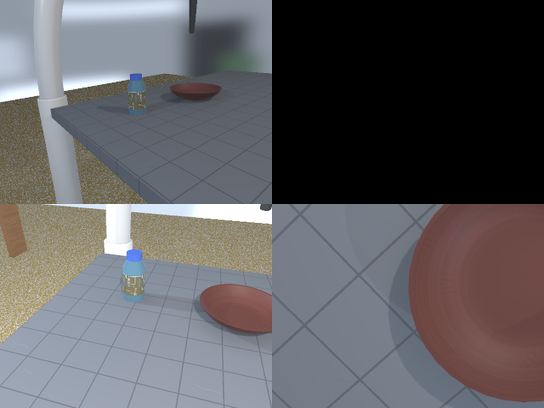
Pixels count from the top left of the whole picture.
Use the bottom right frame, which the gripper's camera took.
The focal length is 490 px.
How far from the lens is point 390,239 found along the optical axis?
1.160 ft

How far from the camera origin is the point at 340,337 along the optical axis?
38.0 centimetres

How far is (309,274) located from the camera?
0.372m

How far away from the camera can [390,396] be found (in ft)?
1.260
